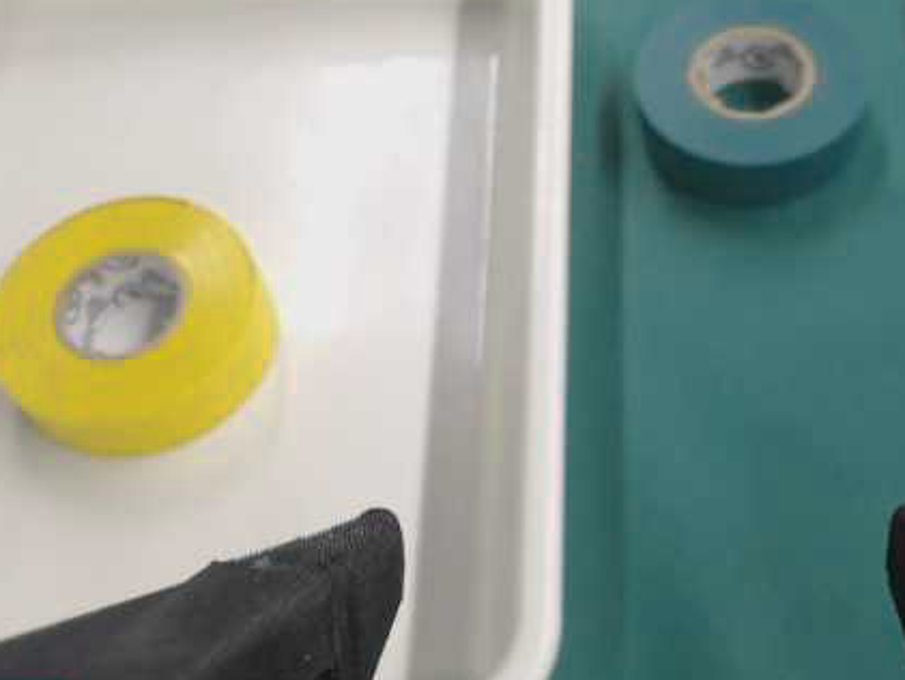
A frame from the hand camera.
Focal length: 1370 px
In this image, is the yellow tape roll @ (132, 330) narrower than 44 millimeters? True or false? False.
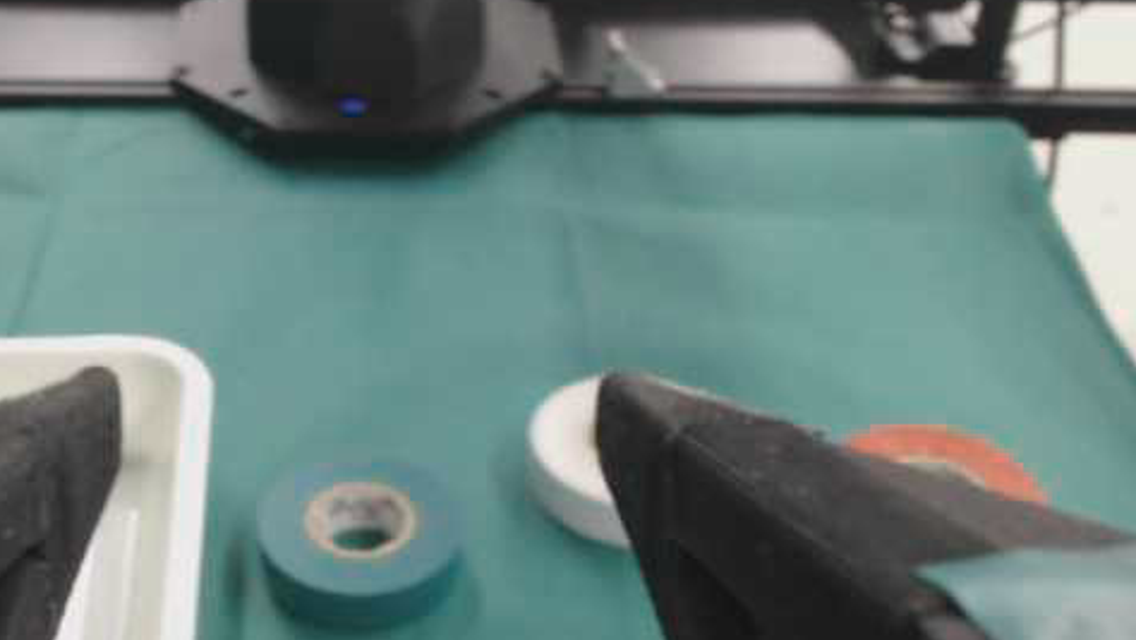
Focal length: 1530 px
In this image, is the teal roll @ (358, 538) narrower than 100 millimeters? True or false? True.
